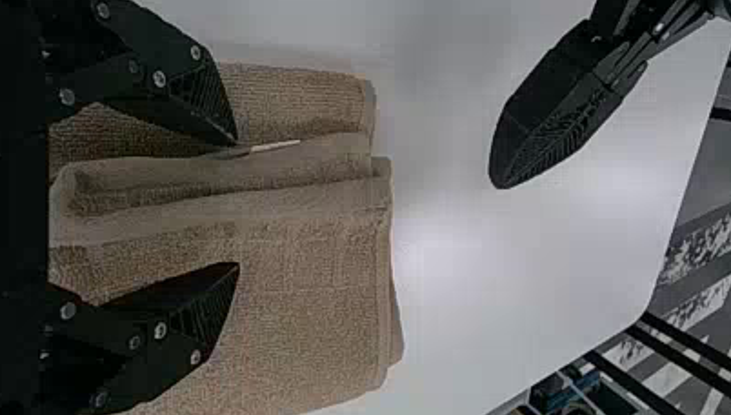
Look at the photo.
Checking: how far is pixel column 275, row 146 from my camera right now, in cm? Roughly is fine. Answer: 22 cm or so.
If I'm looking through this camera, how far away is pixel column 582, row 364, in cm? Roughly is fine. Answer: Somewhere near 236 cm.
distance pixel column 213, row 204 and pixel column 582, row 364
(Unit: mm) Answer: Approximately 2749 mm.
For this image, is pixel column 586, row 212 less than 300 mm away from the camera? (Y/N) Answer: N
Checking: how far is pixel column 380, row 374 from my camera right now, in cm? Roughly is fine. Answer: I'd estimate 28 cm.
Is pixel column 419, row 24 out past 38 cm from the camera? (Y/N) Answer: N
